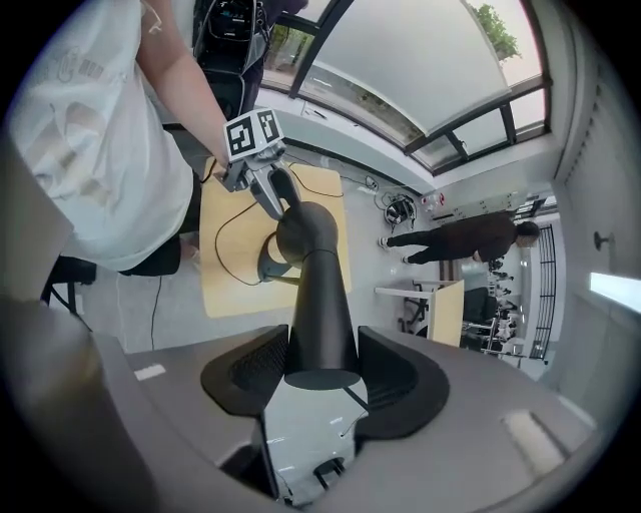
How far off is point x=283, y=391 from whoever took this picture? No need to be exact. Close to 46 inches.
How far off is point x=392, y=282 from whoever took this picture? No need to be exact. Close to 76 inches.
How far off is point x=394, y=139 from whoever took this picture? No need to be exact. Close to 67 inches.
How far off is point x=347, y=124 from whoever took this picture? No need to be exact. Close to 54 inches.
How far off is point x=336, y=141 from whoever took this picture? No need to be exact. Close to 58 inches.
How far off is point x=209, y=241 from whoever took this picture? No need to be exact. Close to 18 inches.
